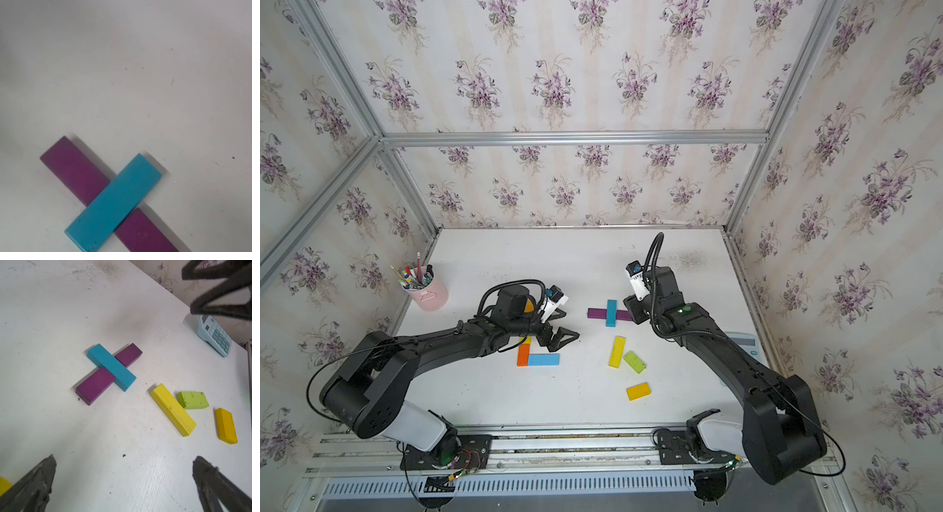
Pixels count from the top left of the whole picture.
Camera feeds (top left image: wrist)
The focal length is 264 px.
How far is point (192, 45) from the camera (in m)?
0.321
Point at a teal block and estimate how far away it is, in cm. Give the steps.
Location: (113, 205)
Endpoints: (77, 244), (151, 165)
Span in pixels = sqrt((151 - 77)^2 + (244 - 165)^2) = 108 px
Actual span ≈ 8.9 cm
Distance from the camera = focal length * actual span / span in pixels = 264 * 8.9 / 108 = 21.8 cm
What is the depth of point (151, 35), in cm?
31.7
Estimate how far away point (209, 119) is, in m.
0.289
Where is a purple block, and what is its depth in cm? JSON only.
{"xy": [74, 167], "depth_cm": 23.6}
